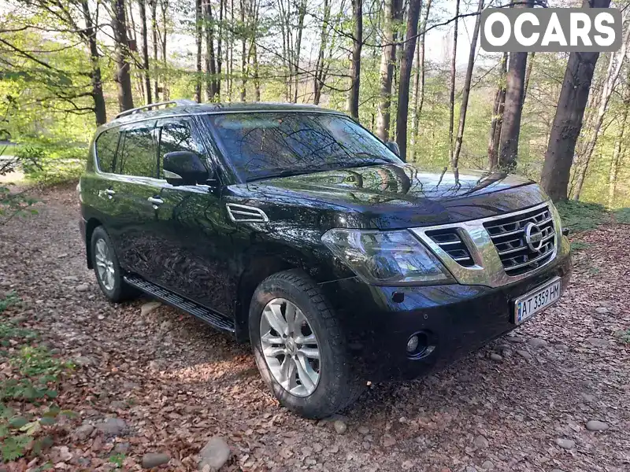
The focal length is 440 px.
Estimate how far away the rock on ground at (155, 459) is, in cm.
225.4
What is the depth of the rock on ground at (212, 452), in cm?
233.2
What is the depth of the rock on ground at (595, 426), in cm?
257.0
